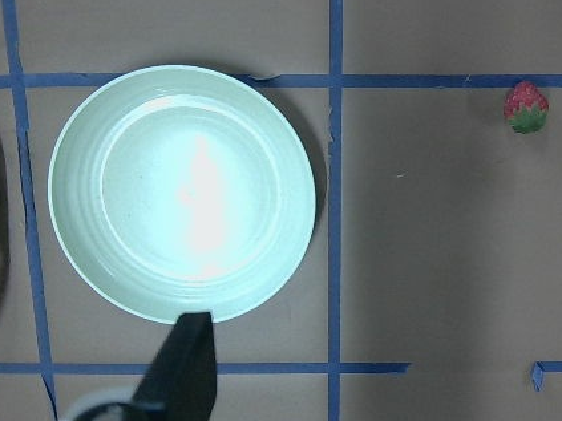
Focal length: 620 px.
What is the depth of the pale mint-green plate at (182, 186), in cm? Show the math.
Real size ≈ 19.4 cm
Edges: (49, 194), (314, 194)
Size in pixels = 314 - 49 = 265 px
Depth = focal length * real size / size in pixels = 620 * 19.4 / 265 = 45.4 cm
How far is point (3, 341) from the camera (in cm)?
50.4
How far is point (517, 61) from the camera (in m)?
0.462
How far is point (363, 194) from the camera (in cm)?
48.1
